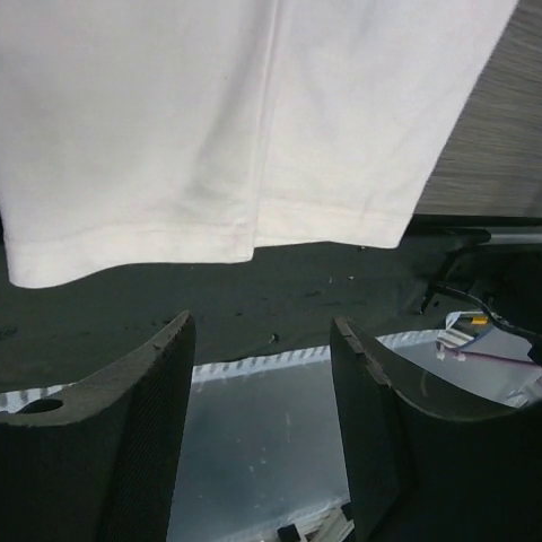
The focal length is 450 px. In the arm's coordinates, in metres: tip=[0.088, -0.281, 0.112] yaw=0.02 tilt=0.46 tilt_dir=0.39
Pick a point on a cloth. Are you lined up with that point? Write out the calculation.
Cloth: pixel (159, 130)
Going straight down, the gripper lands at: (180, 189)
Gap right in the image ≈ -0.005 m
Gap up in the image ≈ 0.031 m
Image right, in the arm's axes = (cos(yaw), sin(yaw)) = (cos(0.02), sin(0.02)) = (1.000, 0.020)
Image up, in the arm's axes = (-sin(yaw), cos(yaw)) = (-0.020, 1.000)
Move = gap right × image right + gap up × image up = -0.005 × (1.000, 0.020) + 0.031 × (-0.020, 1.000) = (-0.006, 0.031) m
Goal = tip + move = (0.088, -0.281) + (-0.006, 0.031) = (0.082, -0.250) m
Distance to move = √((-0.006)² + 0.031²) = 0.032 m
Lined up (within 0.02 m)? 0.032 ≥ 0.02, so no
